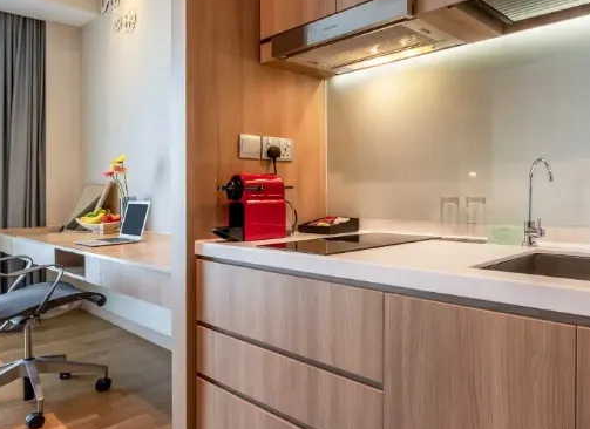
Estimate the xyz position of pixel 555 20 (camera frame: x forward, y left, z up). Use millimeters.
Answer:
(1326, -826, 616)

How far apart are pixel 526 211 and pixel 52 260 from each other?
2.42 m

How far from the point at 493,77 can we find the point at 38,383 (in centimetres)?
246

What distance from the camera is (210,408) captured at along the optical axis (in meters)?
1.61

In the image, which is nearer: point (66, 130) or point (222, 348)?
point (222, 348)

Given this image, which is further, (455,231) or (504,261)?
(455,231)

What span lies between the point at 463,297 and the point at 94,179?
12.7 ft

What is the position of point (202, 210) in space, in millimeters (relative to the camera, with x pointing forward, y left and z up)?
(1652, 311, 19)

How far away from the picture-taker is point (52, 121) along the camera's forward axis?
4.27 metres

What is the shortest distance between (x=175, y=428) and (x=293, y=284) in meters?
0.85

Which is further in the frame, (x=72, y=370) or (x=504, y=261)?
(x=72, y=370)

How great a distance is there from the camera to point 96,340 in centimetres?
355

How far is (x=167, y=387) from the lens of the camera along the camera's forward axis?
268 cm

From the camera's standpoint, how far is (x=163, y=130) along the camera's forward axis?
312cm

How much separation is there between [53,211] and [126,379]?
209 centimetres

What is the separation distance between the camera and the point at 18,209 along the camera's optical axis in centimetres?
410

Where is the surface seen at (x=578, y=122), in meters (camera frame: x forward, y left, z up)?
(1.31, -0.88, 0.29)

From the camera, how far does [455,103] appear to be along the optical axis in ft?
5.36

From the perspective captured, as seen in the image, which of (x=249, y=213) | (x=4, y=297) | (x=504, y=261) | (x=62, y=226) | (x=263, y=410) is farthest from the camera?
(x=62, y=226)

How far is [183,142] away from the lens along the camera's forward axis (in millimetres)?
1611

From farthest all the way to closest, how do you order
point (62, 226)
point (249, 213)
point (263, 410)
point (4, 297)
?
point (62, 226), point (4, 297), point (249, 213), point (263, 410)

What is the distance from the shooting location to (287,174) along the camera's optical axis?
1913 mm

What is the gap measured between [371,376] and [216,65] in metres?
1.17
